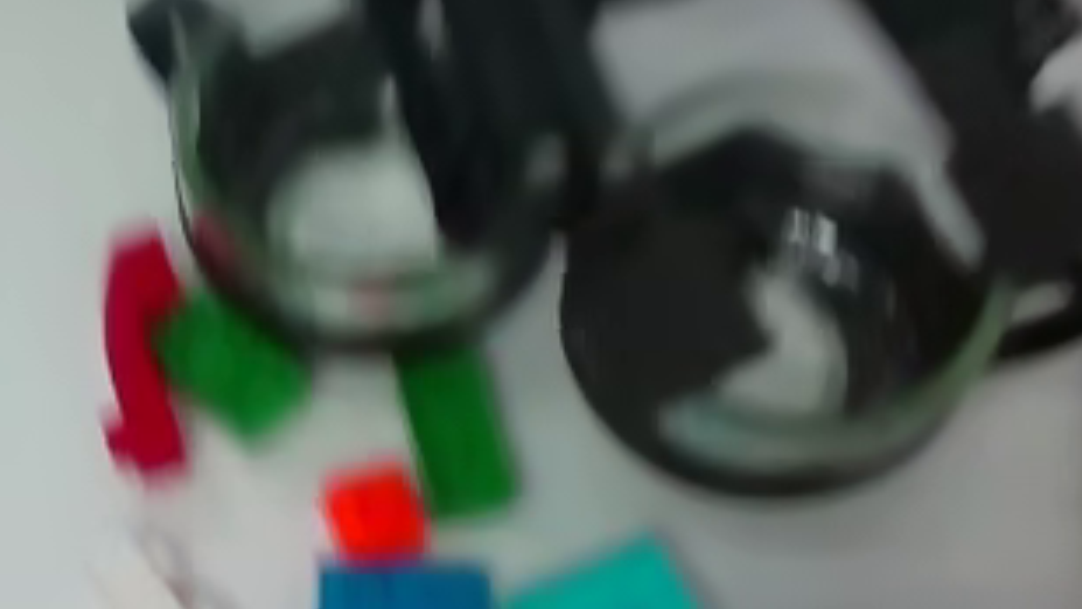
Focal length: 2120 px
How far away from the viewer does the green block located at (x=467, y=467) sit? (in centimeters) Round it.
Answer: 39
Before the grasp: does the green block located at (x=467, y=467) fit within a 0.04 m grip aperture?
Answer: Yes
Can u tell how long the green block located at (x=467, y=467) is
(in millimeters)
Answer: 32
